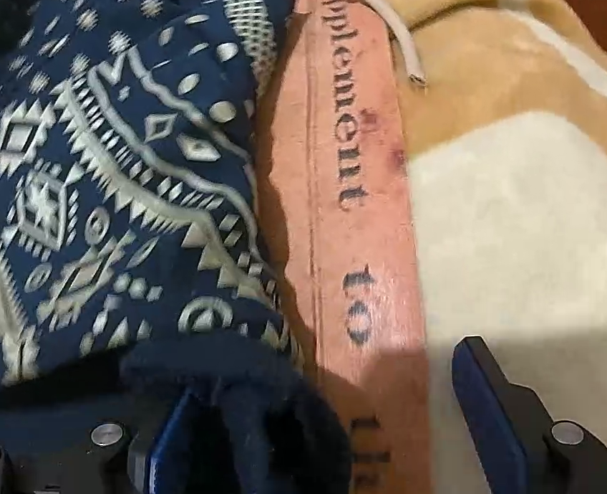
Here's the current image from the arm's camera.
lens-to-point (x=530, y=89) distance: 14.0 centimeters
estimated depth of the beige blanket at (x=550, y=208): 12.4 centimeters
distance from camera to point (x=271, y=218): 15.0 centimeters
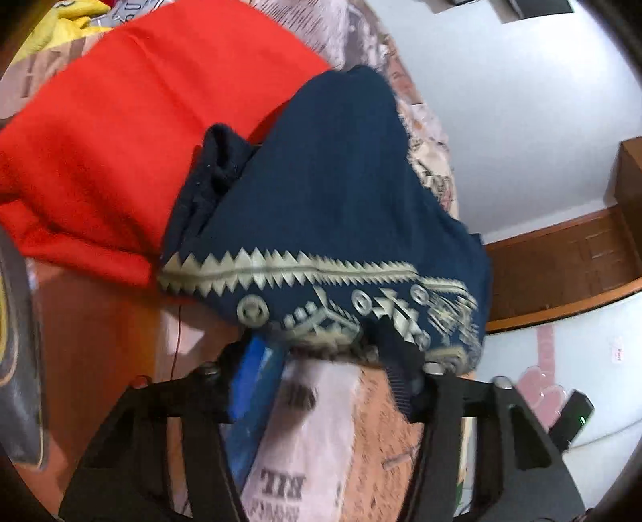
lens-to-folded red garment at (x=132, y=120) distance: 6.6 centimeters
estimated depth of point (x=505, y=282): 161.1 centimeters
distance from camera to point (x=236, y=408): 6.7 centimeters
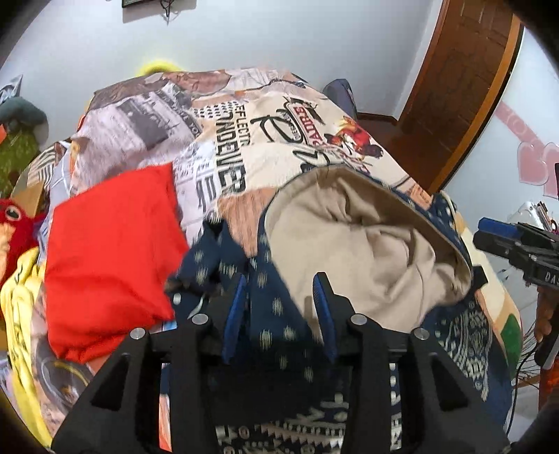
lens-to-point (x=285, y=179) distance: 29.6 centimeters
estimated depth of the navy patterned hooded garment at (x=279, y=314): 13.7 centimeters
distance from camera to point (x=363, y=154): 46.5 centimeters
